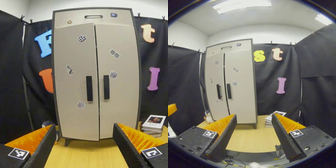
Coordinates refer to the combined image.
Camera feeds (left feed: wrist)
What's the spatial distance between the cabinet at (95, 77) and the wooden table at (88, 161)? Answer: 22.4 inches.
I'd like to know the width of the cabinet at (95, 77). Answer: 18.6 inches.
